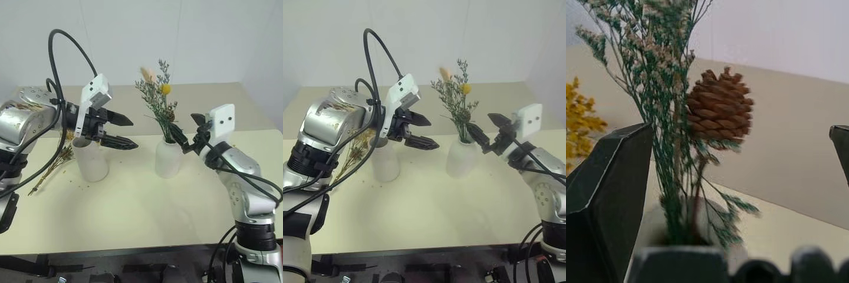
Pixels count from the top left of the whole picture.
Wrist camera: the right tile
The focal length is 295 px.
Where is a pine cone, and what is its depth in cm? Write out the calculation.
Location: (718, 108)
Endpoints: (688, 108), (751, 108)
Size in pixels = 751 - 688 = 63 px
Real size ≈ 3.5 cm
Depth = focal length * real size / size in pixels = 295 * 3.5 / 63 = 16.4 cm
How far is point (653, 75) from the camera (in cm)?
13.9
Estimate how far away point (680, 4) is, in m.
0.135
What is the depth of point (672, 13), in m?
0.134
